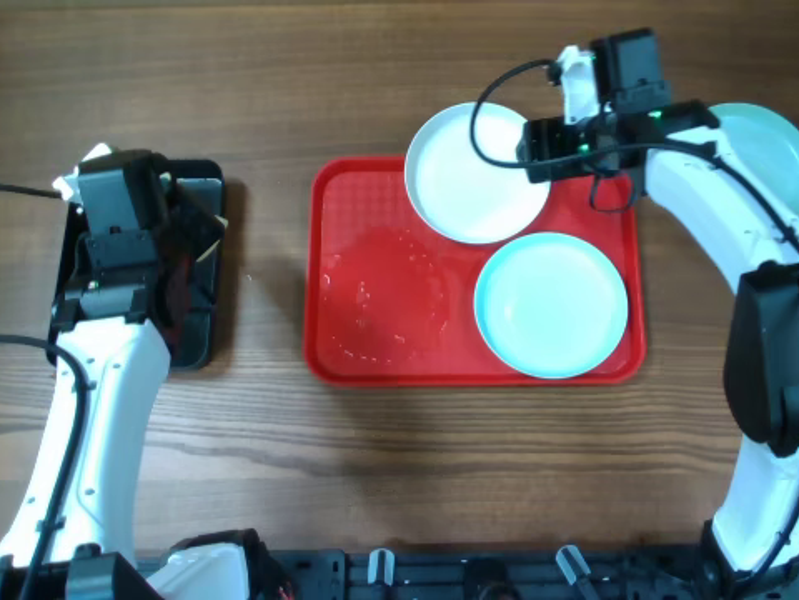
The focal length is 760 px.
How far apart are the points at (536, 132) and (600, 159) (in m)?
0.08
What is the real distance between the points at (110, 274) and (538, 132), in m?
0.46
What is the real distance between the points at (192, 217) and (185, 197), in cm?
2.0
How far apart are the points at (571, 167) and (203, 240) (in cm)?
38.5
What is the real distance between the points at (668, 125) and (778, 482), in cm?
29.7
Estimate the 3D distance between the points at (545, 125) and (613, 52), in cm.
12.3
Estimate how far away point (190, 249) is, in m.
0.69
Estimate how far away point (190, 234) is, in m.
0.71
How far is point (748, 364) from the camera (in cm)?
50.8
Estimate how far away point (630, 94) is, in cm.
69.2
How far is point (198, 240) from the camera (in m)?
0.72
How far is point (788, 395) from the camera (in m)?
0.50
